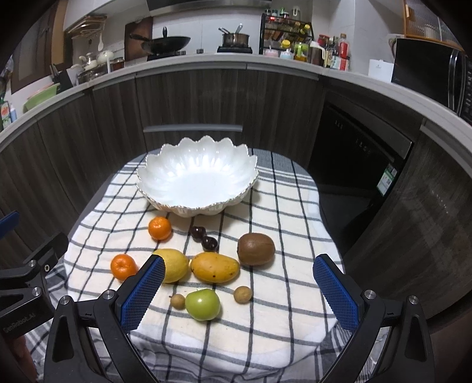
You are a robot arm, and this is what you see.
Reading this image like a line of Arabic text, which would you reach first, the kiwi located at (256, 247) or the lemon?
the kiwi
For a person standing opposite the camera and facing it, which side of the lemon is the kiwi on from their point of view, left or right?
left
